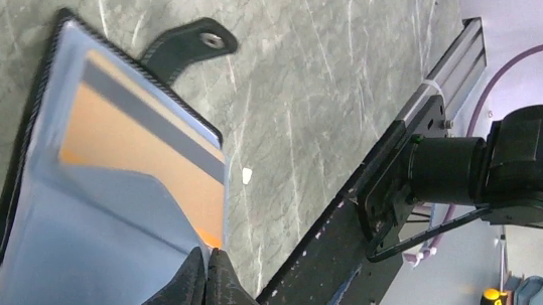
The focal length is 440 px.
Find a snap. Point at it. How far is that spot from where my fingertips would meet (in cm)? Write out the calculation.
Where the fingertips would meet: at (211, 257), depth ≈ 14.9 cm
Snap: at (191, 42), depth ≈ 22.6 cm
Ahead = object depth − fingertip depth = 22.6 − 14.9 = 7.7 cm
Right of the fingertips ≈ -1.4 cm
Down from the fingertips ≈ -10.3 cm
Total distance = √(ahead² + right² + down²) = √(7.7² + (-1.4)² + (-10.3)²) = 12.9 cm
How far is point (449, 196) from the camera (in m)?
0.386
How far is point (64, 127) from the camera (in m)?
0.178
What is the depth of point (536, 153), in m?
0.320
